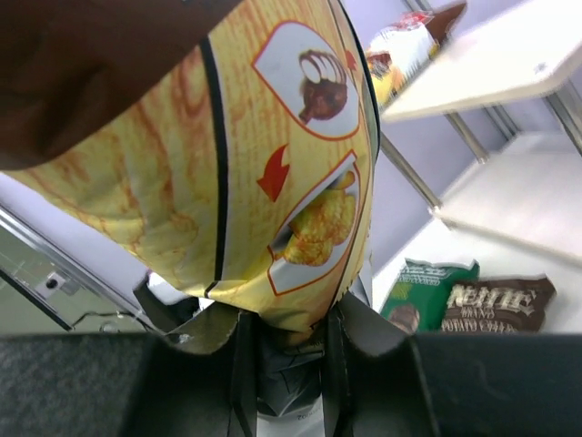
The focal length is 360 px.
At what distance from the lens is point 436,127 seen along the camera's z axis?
0.928 meters

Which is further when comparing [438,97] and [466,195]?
[466,195]

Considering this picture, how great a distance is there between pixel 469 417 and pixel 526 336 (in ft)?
0.033

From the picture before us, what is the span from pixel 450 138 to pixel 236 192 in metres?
0.992

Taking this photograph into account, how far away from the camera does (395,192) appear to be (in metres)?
0.942

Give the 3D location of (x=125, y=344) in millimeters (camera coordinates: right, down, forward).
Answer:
(-16, 12, 34)

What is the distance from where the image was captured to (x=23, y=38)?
52 millimetres

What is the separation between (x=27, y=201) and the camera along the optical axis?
801 mm

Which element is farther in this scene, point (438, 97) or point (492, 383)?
point (438, 97)

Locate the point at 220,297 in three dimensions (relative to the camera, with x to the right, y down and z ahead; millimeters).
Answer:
(-19, 19, 90)

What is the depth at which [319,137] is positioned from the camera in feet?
0.255

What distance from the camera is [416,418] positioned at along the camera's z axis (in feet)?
0.107

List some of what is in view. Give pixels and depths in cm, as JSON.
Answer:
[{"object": "bag", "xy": [255, 164], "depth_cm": 7.2}]

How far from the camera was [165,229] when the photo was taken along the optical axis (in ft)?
0.240

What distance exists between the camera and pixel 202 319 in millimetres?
87

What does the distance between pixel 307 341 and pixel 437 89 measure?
1.620 feet

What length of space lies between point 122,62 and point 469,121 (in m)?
1.042

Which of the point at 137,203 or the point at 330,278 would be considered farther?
the point at 330,278
